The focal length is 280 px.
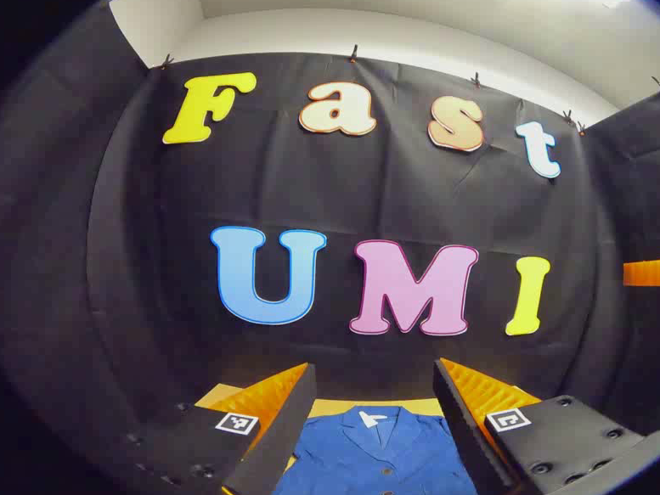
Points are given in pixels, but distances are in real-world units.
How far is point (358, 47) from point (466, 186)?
2.456ft

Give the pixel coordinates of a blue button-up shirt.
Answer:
(380, 469)

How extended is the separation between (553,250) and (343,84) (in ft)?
3.140

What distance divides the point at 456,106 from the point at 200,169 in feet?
2.840

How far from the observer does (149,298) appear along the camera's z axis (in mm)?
789

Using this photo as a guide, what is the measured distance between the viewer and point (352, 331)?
0.753 m

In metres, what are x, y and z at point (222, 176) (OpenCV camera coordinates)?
(-0.338, -0.245, 0.772)

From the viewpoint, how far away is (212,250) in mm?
772

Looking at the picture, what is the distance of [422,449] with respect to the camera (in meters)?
0.460

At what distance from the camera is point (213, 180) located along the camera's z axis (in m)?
0.774

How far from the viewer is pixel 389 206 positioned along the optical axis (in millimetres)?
732

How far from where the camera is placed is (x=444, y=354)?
72.8 cm

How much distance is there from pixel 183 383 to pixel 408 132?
124.0 cm

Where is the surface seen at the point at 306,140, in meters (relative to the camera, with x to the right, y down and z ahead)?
(-0.080, -0.359, 0.752)

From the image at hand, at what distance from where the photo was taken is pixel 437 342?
732 millimetres

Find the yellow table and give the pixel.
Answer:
[414, 407]
